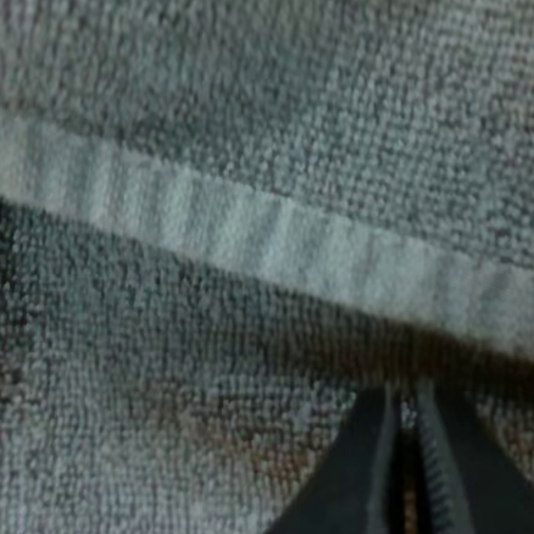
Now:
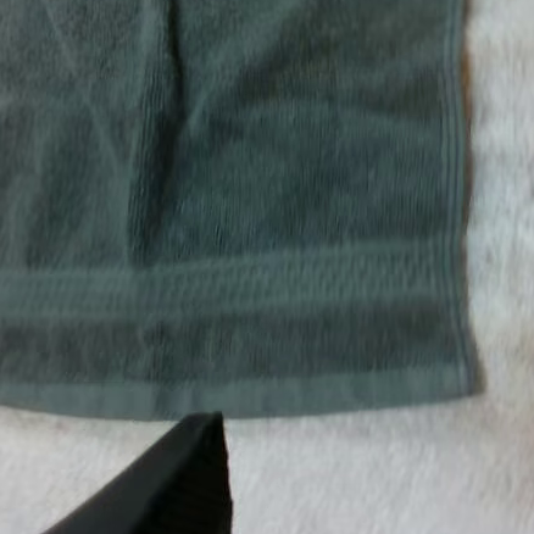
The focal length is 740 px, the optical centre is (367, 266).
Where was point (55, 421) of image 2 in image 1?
out of view
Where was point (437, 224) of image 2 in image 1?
out of view
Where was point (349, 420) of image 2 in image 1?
out of view
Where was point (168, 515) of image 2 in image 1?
on the gripper
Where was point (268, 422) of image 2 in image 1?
out of view
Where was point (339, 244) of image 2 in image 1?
out of view
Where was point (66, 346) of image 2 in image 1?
out of view
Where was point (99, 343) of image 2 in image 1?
out of view
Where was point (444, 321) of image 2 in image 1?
out of view
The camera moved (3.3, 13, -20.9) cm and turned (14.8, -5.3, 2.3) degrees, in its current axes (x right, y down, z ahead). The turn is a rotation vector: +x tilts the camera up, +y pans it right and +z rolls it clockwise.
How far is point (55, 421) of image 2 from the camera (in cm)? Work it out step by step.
In image 1: out of view, so can't triangulate
Depth by eye ≈ 36.7 cm
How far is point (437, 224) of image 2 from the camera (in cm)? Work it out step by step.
In image 1: out of view, so can't triangulate
Depth by eye ≈ 30.3 cm
